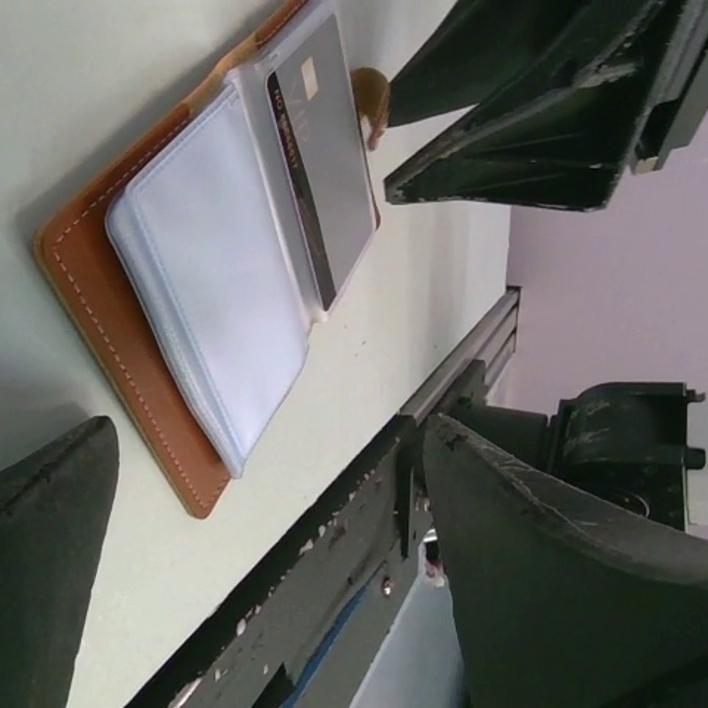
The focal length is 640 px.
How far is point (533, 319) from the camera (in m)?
0.703
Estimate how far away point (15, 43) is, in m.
0.119
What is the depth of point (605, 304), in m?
0.662
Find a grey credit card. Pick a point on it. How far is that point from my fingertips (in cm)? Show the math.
Where the fingertips would meet: pixel (266, 432), depth ≈ 14.9 cm
Grey credit card: pixel (307, 84), depth ≈ 19.8 cm
Ahead = object depth - fingertip depth = 19.8 - 14.9 = 4.9 cm
Right of the fingertips ≈ 1.2 cm
Down from the fingertips ≈ -10.3 cm
Total distance = √(ahead² + right² + down²) = √(4.9² + 1.2² + (-10.3)²) = 11.5 cm
